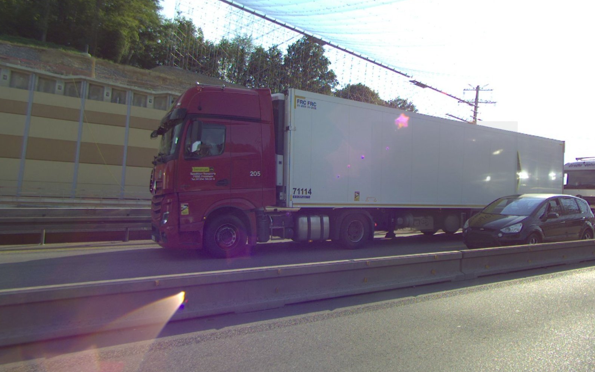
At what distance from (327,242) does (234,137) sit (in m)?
4.14

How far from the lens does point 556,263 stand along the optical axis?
7942 mm

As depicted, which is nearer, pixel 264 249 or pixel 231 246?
pixel 231 246

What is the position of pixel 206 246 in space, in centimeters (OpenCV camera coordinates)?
(-204, 130, 831)

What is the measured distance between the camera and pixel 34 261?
293 inches

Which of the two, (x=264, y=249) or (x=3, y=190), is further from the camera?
(x=3, y=190)

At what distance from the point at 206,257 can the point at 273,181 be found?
2419 mm

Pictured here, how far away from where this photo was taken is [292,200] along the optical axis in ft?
30.3

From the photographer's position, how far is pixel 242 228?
859cm

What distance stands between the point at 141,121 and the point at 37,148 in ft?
37.6

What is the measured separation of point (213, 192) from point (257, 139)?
1.61 metres

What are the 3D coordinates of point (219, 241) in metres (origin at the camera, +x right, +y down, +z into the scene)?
(-1.78, 1.22, 8.42)

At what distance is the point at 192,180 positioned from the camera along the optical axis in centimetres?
813

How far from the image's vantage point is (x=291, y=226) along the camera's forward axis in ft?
31.3

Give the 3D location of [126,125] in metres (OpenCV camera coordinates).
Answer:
(-21.52, -7.35, 47.38)

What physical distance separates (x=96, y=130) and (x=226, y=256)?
44.4 m

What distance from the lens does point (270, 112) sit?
929 centimetres

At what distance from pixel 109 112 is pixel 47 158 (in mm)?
8523

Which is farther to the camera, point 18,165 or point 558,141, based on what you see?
point 18,165

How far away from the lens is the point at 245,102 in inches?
344

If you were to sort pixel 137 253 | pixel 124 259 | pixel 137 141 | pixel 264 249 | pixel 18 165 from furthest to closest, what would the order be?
pixel 137 141, pixel 18 165, pixel 264 249, pixel 137 253, pixel 124 259

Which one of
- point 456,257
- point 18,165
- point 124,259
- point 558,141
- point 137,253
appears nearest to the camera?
point 456,257

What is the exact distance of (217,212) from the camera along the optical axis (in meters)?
8.34
